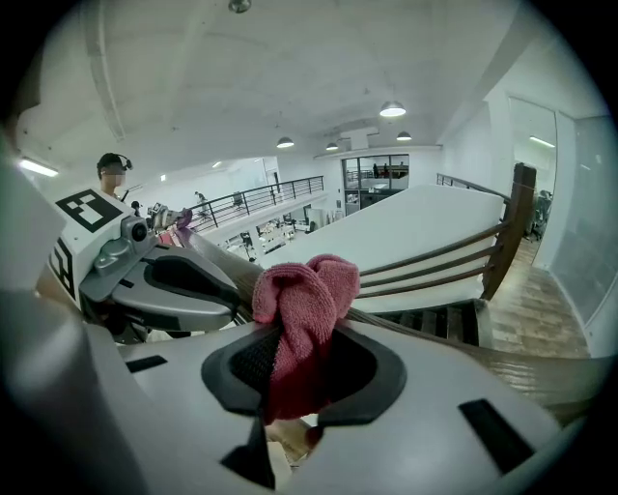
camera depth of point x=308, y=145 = 6.50 meters.
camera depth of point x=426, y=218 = 1.19 meters.
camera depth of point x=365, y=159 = 6.91 meters.
